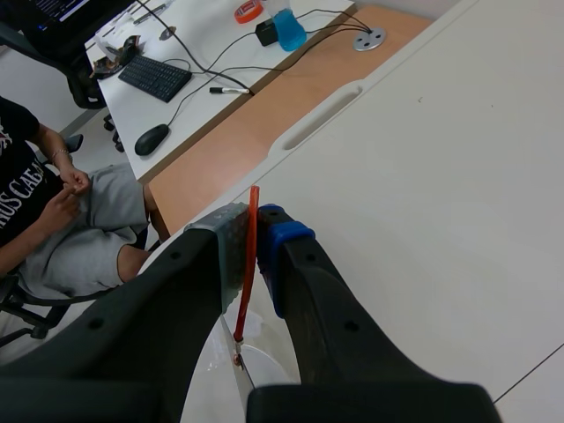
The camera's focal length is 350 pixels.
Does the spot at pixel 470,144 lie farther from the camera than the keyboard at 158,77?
no
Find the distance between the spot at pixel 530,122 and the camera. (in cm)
approx. 26.5 centimeters
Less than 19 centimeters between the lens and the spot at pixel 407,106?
no
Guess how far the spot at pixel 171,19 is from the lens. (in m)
approx. 1.299 meters
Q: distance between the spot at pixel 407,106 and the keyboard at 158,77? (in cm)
approx. 93.1 centimeters
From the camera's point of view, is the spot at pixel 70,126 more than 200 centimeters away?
yes
